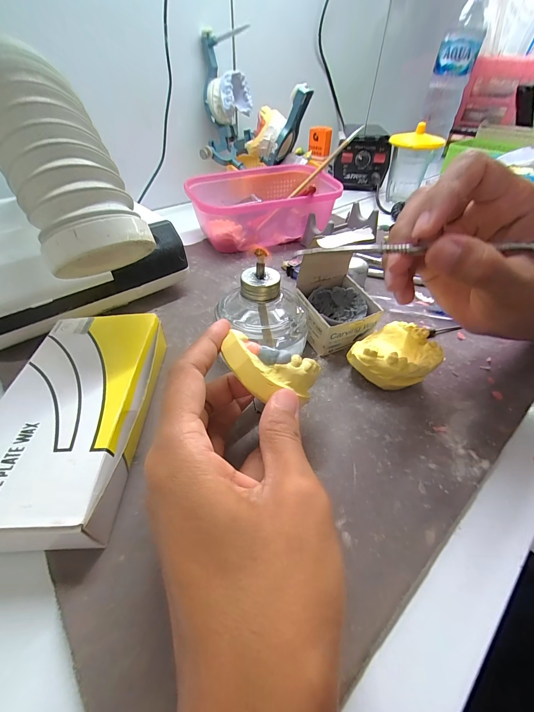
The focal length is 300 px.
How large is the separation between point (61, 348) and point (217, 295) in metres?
0.152

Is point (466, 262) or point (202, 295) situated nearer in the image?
point (466, 262)

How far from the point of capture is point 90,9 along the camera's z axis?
0.440m

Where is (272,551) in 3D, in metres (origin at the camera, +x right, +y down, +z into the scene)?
(0.002, 0.060, 0.091)

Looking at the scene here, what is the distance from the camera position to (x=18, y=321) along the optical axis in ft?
0.745

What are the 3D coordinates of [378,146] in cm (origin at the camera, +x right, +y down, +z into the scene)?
(20.0, -37.4, 53.0)

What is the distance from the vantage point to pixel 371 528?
158mm

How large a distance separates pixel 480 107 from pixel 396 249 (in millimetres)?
1127

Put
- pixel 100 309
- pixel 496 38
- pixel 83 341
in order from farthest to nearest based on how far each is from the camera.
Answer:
pixel 496 38, pixel 100 309, pixel 83 341

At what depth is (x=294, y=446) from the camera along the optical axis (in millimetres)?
125

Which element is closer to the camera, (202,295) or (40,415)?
(40,415)

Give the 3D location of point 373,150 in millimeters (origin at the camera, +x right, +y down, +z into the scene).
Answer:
(193, -374, 541)

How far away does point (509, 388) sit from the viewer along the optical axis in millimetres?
229

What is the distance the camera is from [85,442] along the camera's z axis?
0.512ft

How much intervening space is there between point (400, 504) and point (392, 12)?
36.21 inches

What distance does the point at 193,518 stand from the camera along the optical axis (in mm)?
94

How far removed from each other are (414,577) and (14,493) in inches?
7.59

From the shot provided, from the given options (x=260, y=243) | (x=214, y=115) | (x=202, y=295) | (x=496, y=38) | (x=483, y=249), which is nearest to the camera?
(x=483, y=249)

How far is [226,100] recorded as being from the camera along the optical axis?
43.6 centimetres

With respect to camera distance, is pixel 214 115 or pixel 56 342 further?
pixel 214 115

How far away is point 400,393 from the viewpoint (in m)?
0.223

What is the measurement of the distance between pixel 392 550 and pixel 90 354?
218mm

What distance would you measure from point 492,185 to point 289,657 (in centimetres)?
21.2
